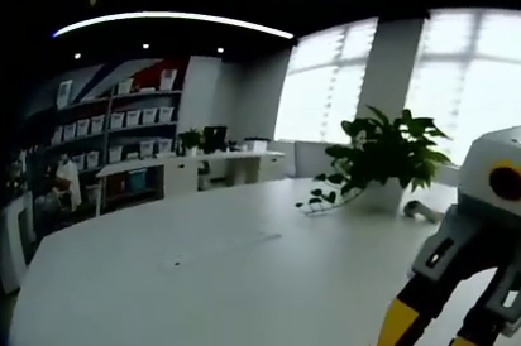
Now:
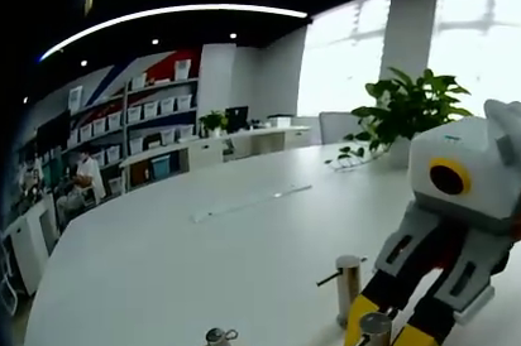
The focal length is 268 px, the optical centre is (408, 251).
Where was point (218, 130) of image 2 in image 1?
[195, 149]
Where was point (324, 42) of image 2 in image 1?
[307, 66]
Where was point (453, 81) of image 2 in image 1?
[431, 123]
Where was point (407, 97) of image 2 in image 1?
[383, 138]
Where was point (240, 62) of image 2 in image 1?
[224, 79]
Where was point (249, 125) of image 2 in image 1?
[226, 147]
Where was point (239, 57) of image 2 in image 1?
[223, 73]
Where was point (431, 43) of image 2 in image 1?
[412, 75]
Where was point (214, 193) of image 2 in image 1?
[183, 234]
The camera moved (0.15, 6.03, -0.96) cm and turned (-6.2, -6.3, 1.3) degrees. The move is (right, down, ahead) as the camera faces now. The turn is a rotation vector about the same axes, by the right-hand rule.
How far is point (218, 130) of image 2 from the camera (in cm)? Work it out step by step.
Same point in image 1: (195, 149)
Lens distortion: too large to triangulate
Depth by eye ≈ 232.3 cm
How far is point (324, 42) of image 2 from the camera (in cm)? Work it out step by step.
Same point in image 1: (307, 66)
Lens distortion: too large to triangulate
Depth by eye ≈ 290.8 cm
